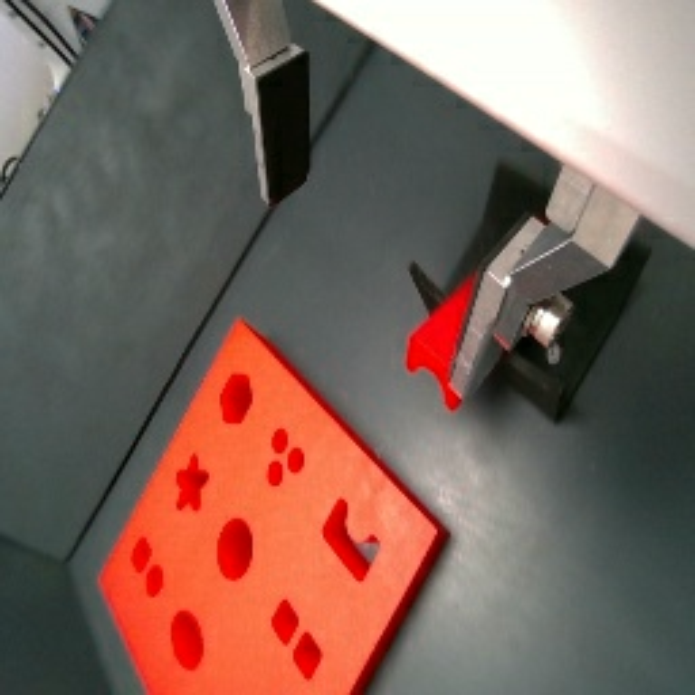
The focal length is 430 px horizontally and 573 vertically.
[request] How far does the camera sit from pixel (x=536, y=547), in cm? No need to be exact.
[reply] The camera is 30 cm from pixel (x=536, y=547).
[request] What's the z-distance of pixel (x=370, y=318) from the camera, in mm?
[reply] About 398 mm from the camera.
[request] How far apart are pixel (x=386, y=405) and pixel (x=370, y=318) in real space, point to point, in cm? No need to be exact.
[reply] My estimate is 6 cm.
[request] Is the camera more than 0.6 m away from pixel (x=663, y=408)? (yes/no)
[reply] No.
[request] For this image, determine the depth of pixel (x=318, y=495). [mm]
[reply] Pixel (x=318, y=495) sits about 325 mm away.
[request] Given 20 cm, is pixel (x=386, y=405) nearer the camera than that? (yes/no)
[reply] No.
